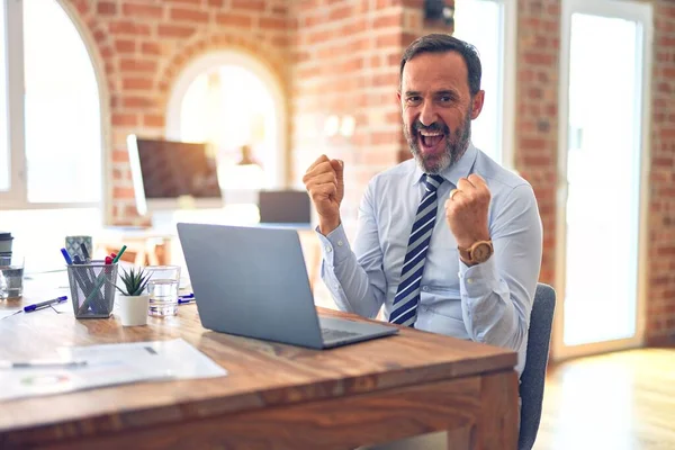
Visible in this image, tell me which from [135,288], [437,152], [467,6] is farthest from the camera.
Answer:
[467,6]

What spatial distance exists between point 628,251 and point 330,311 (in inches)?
157

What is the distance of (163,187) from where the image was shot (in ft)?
13.1

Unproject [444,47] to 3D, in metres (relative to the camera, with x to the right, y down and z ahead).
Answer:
(0.26, -0.43, 1.96)

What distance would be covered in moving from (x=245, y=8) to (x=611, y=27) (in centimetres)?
229

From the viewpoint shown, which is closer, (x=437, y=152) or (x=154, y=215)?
(x=437, y=152)

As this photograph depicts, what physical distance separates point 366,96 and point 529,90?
1.13 meters

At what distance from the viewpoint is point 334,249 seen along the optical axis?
1904 millimetres

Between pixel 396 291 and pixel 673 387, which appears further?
pixel 673 387

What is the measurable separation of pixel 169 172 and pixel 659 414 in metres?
2.61

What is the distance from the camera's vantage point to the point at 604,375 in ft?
14.7

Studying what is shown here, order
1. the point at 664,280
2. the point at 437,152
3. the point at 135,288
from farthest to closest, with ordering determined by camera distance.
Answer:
the point at 664,280 → the point at 437,152 → the point at 135,288

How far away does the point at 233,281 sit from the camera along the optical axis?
1.36 meters

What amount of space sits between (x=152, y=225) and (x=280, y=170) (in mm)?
967

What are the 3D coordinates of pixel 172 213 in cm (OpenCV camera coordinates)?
(-81, -6, 397)

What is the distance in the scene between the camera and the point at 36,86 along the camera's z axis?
13.4ft

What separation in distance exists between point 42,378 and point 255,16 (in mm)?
3863

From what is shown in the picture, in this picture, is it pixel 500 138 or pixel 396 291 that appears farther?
pixel 500 138

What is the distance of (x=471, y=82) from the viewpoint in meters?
2.01

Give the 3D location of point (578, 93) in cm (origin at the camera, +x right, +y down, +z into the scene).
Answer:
(148, -80, 493)

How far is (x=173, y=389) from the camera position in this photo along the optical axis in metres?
1.04

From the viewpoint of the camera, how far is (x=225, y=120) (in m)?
4.66

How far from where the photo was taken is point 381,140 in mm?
3873
